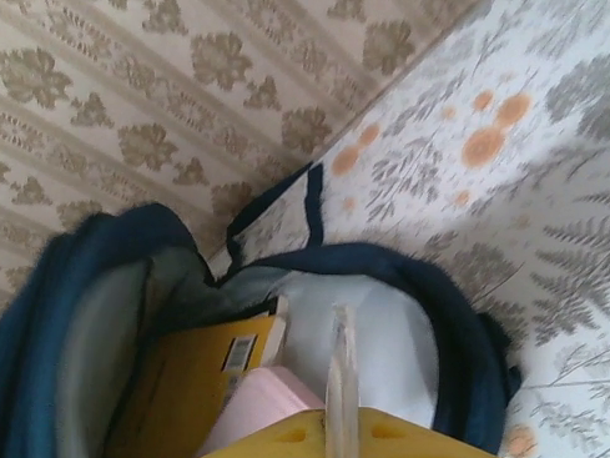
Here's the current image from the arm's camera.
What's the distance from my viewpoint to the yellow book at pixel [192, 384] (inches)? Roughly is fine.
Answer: 18
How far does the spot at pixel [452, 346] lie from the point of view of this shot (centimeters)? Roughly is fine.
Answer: 33
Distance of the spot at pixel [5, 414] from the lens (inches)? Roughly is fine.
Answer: 11
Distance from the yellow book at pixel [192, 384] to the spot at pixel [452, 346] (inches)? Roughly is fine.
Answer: 10
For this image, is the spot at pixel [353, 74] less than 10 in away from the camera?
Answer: no
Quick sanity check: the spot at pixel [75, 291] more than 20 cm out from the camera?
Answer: yes
